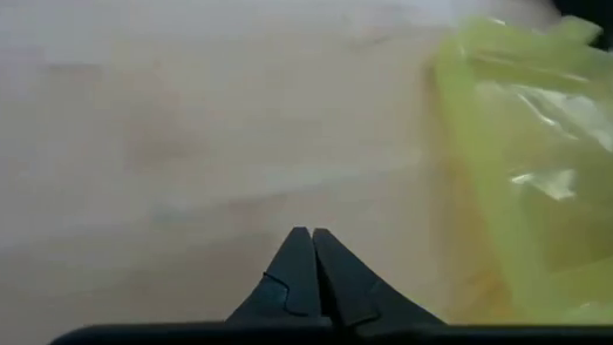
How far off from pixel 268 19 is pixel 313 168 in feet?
0.190

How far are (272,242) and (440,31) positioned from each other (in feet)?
0.462

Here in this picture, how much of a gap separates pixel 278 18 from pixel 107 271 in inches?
4.16

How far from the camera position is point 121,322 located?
95 mm

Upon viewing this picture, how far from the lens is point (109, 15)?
11.1 cm

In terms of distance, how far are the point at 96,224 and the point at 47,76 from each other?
4.3 cm

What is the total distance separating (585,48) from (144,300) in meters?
0.287

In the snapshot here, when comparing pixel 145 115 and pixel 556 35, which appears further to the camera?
pixel 556 35

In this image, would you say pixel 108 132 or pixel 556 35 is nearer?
pixel 108 132

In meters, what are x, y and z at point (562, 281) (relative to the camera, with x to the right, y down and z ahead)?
(0.125, 0.053, 0.191)

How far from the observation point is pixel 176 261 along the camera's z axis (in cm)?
10.6

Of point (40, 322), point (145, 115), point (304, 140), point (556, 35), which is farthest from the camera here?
point (556, 35)

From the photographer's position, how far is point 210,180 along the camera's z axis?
116 millimetres

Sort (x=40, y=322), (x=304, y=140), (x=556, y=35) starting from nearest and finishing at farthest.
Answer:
(x=40, y=322) → (x=304, y=140) → (x=556, y=35)

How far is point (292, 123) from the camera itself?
0.137m

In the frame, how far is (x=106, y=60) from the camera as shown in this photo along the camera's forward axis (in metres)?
0.108

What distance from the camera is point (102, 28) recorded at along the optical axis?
10.9cm

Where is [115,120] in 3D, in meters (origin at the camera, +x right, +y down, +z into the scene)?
(-0.055, -0.015, 0.106)

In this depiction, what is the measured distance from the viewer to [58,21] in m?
0.104

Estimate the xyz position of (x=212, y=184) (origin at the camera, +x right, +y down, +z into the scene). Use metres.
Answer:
(-0.029, 0.004, 0.116)

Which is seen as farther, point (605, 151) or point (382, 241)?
point (605, 151)

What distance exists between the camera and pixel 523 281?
0.176 m
